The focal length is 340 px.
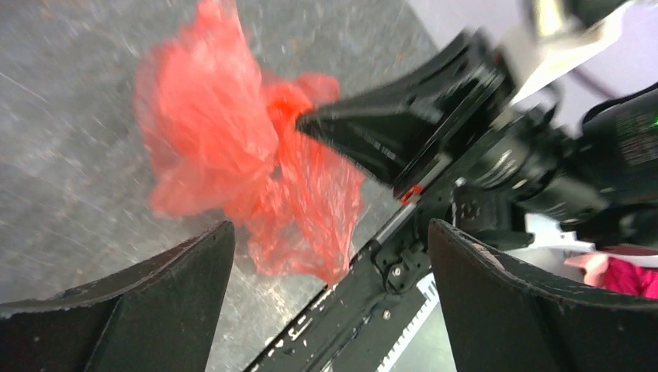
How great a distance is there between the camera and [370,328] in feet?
1.33

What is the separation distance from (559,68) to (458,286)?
0.13m

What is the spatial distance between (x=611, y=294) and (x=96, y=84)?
15.97 inches

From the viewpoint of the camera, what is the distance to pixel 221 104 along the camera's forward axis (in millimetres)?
189

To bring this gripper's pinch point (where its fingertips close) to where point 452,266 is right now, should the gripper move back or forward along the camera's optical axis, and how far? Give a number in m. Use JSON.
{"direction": "back", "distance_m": 0.031}

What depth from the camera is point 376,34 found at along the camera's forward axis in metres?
0.52

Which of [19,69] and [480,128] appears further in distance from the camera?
[19,69]

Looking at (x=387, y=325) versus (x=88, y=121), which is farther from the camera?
(x=387, y=325)

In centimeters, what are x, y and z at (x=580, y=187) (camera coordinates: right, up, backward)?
(15.4, 0.0, -20.7)

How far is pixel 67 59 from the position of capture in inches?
12.50

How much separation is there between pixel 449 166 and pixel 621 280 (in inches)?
24.95

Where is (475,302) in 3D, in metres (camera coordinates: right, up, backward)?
(0.042, -0.035, -0.100)

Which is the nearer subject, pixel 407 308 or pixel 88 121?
pixel 88 121

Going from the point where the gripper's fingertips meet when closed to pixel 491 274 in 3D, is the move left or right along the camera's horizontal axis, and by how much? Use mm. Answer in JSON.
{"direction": "right", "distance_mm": 44}

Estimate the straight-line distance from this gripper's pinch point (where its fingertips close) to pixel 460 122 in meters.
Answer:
0.10

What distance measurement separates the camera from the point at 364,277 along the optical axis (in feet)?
1.37

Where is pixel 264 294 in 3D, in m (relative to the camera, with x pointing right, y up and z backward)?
(-0.075, -0.114, -0.357)

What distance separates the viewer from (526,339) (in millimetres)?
74

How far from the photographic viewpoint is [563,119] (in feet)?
1.84

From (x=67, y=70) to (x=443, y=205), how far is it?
1.412 feet

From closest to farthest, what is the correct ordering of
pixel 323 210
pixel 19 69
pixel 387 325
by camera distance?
pixel 323 210
pixel 19 69
pixel 387 325

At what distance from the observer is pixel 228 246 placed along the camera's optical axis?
0.14 metres

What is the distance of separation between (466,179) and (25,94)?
0.38 metres

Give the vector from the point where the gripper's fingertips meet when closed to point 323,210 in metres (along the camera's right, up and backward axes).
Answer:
(-0.006, 0.000, -0.125)

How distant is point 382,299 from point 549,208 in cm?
25.0

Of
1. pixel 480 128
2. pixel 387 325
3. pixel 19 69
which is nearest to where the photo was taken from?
pixel 480 128

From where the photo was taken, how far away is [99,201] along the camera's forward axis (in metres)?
0.30
